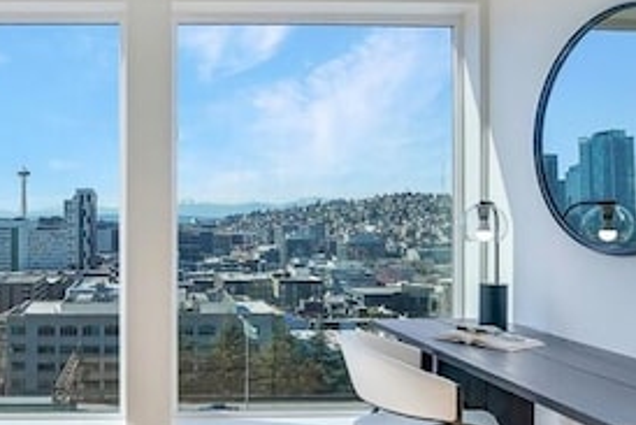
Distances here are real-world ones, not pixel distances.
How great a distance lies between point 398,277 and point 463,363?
4.26 ft

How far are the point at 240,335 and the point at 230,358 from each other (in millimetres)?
124

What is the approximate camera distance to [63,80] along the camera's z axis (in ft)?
11.0

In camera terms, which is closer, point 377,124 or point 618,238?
point 618,238

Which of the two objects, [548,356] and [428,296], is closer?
[548,356]

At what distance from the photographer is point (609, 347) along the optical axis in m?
2.77

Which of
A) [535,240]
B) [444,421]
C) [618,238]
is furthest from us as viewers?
[535,240]

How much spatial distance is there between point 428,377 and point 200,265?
1.57 m

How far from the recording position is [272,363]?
359 centimetres

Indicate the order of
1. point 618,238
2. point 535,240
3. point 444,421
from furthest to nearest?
point 535,240 → point 618,238 → point 444,421

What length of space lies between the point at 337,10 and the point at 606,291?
175 cm

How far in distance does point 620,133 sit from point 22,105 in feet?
8.29

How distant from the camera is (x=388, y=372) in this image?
2295 mm

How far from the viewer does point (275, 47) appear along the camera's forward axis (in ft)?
11.8

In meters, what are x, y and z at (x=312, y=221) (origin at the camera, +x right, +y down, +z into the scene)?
(-0.05, 0.05, 3.67)

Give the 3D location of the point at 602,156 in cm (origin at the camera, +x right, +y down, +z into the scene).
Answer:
(95, -19, 278)

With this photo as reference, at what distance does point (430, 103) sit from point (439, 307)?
1.03m

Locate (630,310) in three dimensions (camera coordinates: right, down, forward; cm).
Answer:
(100, 33, 267)

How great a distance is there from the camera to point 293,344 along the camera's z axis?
143 inches

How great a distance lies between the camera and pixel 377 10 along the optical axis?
363 cm

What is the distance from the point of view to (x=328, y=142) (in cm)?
367

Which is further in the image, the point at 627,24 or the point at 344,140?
the point at 344,140

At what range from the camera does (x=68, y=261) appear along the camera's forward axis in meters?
3.37
